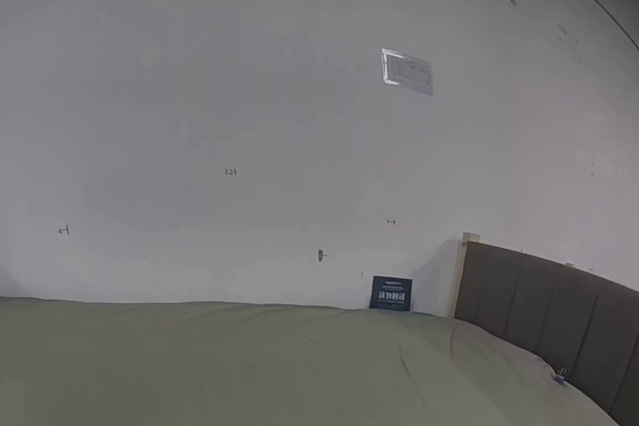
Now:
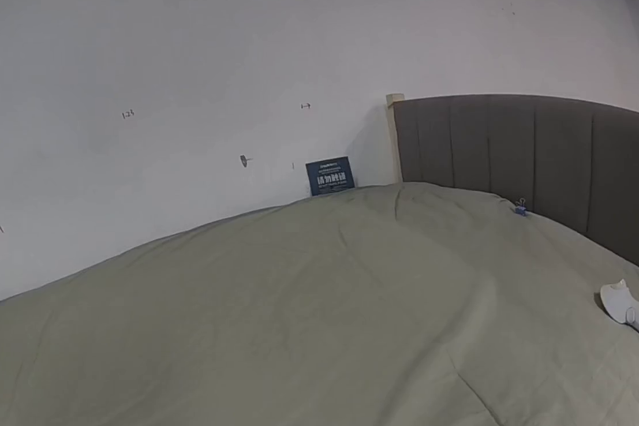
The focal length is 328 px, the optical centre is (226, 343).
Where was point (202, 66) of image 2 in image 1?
[313, 152]
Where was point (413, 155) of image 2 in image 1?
[473, 297]
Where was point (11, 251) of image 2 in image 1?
[69, 256]
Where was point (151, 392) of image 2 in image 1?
out of view
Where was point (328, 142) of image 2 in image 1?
[399, 261]
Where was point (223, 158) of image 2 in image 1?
[303, 246]
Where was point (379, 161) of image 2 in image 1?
[438, 292]
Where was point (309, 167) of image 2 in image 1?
[376, 279]
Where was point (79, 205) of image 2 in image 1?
[153, 240]
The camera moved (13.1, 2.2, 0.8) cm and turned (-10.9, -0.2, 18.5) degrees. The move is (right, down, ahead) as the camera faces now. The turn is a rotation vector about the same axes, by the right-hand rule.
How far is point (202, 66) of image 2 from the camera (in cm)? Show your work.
Same point in image 1: (313, 152)
Lens distortion: too large to triangulate
Estimated depth ≈ 84.3 cm
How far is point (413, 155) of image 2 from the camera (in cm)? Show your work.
Same point in image 1: (473, 297)
Lens distortion: too large to triangulate
Estimated depth ≈ 87.1 cm
